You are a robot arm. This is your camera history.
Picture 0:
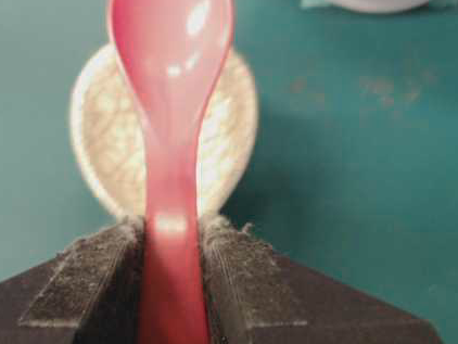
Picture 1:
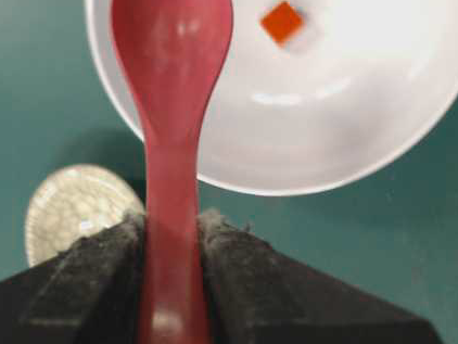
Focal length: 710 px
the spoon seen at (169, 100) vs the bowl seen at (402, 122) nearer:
spoon
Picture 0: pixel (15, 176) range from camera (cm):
26
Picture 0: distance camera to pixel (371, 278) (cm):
23
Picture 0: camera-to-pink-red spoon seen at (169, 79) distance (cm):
17
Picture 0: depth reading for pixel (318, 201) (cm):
25
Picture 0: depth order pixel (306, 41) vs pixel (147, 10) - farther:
pixel (306, 41)
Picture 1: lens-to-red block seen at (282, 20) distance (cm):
32
